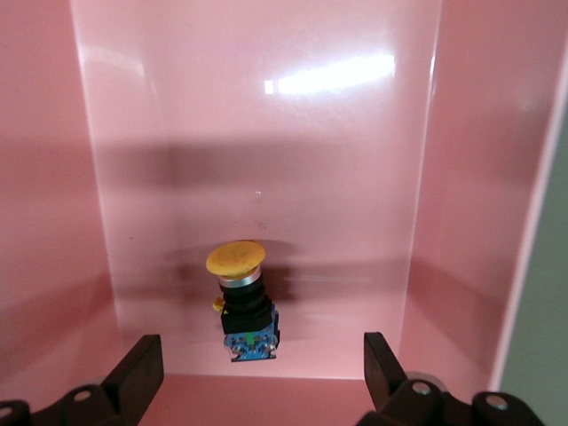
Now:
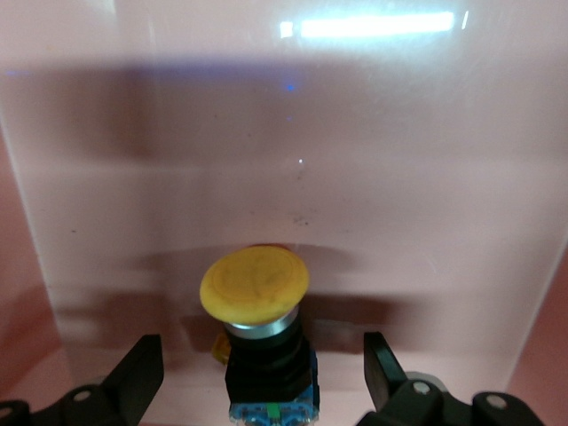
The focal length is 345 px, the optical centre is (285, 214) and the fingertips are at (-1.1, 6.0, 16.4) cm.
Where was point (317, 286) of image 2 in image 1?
[272, 263]
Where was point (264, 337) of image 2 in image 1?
[241, 286]
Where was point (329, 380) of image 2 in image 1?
[288, 330]
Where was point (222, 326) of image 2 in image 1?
[218, 285]
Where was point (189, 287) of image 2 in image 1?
[199, 268]
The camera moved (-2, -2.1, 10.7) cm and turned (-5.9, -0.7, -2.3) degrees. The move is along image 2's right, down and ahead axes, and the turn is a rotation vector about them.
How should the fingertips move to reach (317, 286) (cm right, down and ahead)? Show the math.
In image 1: (272, 263)
Lens distortion: small
With the camera's turn undone = (272, 263) rotated by (5.9, 0.7, 2.3) degrees = (275, 227)
Parallax in y = 227 - 286 = -59 px
Pixels from centre = 227 - 214 = 13 px
Depth = (focal length * move down - pixels from centre * move ahead) / parallax = (345 * (-2.1) - 13 * 10.7) / (-59) = (-724.5 - 139.1) / (-59) = -863.6 / (-59) = 14.6 cm
Right of the camera = (x - centre x) * depth / focal length = (317 - 285) * 14.6 / 345 = 1.4 cm
Down from the camera = (y - centre y) * depth / focal length = (286 - 214) * 14.6 / 345 = 3.0 cm
From the fingertips = (right, down, depth) - fingertips = (1.4, 3.0, 14.6) - (-1.1, 6.0, 16.4) = (2.5, -3.0, -1.8) cm
Between the fingers? no
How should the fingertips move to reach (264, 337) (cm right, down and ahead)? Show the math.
In image 1: (241, 286)
Lens distortion: small
With the camera's turn undone = (241, 286) rotated by (5.9, 0.7, 2.3) degrees = (244, 248)
Parallax in y = 248 - 337 = -89 px
Pixels from centre = 248 - 214 = 34 px
Depth = (focal length * move down - pixels from centre * move ahead) / parallax = (345 * (-2.1) - 34 * 10.7) / (-89) = (-724.5 - 363.8) / (-89) = -1088.3 / (-89) = 12.2 cm
Right of the camera = (x - centre x) * depth / focal length = (264 - 285) * 12.2 / 345 = -0.7 cm
Down from the camera = (y - centre y) * depth / focal length = (337 - 214) * 12.2 / 345 = 4.3 cm
From the fingertips = (right, down, depth) - fingertips = (-0.7, 4.3, 12.2) - (-1.1, 6.0, 16.4) = (0.4, -1.7, -4.2) cm
Between the fingers? no
